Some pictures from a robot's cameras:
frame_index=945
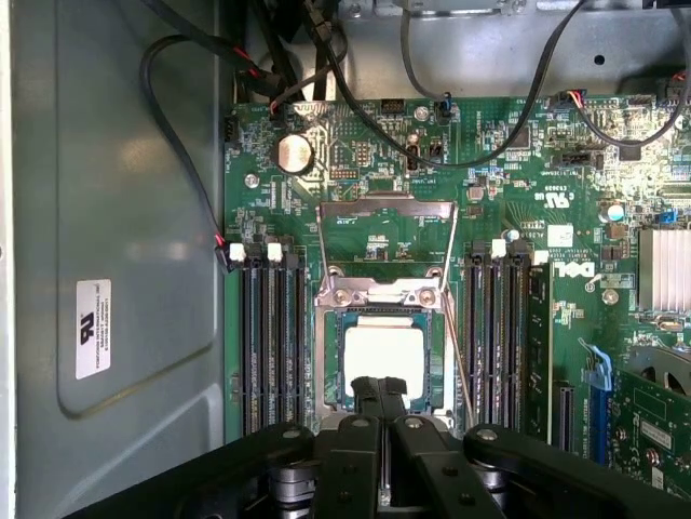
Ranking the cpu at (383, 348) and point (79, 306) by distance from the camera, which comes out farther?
cpu at (383, 348)

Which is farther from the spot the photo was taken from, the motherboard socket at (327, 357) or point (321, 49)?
motherboard socket at (327, 357)

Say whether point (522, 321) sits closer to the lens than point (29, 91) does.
Nope

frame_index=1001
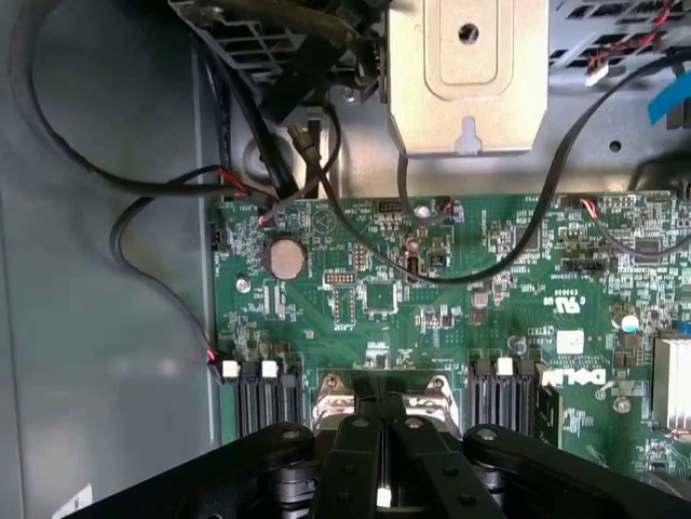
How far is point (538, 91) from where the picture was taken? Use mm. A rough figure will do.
129

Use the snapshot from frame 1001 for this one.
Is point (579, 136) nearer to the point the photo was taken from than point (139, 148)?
Nope

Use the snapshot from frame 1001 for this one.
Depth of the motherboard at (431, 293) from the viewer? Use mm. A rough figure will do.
219

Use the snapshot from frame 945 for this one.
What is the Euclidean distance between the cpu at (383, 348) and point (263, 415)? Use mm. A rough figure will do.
79

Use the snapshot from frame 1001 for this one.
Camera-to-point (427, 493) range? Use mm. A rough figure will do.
78

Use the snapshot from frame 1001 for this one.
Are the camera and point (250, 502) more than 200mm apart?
Nope

